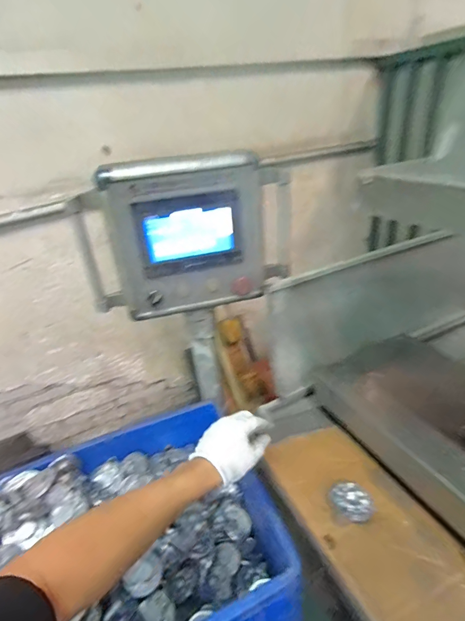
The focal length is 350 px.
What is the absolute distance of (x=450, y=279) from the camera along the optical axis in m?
0.88

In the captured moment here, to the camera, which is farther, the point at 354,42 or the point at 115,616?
the point at 354,42

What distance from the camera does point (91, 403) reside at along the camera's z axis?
1.60 metres

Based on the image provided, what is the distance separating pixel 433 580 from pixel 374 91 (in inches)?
67.99

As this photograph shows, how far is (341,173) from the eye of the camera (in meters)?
1.61

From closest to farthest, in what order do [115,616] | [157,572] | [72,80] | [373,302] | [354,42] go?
[115,616] < [157,572] < [373,302] < [72,80] < [354,42]

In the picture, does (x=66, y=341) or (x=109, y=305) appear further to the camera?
(x=66, y=341)

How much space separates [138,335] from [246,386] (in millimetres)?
523

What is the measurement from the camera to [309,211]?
1688 millimetres

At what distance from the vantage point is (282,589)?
49.8cm

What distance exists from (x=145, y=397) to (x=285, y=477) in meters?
1.26

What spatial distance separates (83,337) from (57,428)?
49.5cm

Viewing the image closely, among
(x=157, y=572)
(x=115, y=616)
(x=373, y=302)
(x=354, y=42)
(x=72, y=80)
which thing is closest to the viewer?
(x=115, y=616)

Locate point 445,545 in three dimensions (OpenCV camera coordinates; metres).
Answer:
(0.301, 0.332, 0.497)

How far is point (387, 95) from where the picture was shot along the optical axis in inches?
60.89

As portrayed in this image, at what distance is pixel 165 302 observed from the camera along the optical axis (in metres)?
0.72

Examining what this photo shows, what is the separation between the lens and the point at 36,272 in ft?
4.10

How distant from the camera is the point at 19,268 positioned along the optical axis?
1.22 meters

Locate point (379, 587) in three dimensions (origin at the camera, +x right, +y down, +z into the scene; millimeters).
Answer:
(187, 352, 447)

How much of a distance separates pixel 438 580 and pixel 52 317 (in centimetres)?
133.7

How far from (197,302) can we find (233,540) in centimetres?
49.3

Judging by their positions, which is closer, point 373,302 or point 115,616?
point 115,616

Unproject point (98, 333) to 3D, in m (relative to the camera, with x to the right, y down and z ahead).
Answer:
(-0.545, 0.094, 1.429)
